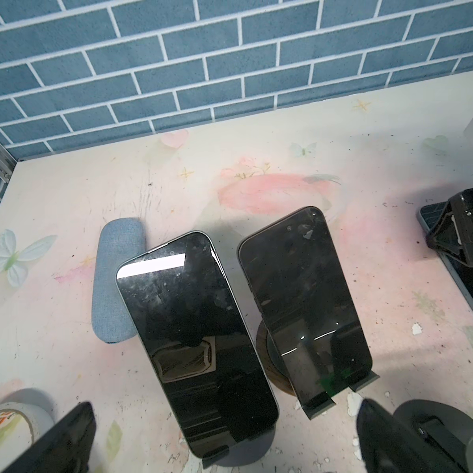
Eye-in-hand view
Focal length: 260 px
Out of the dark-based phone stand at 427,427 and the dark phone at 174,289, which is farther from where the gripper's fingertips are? the dark-based phone stand
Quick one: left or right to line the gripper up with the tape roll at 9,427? left
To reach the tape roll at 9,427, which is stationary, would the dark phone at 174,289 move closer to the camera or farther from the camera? farther
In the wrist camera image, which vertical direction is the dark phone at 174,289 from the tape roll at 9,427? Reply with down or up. up
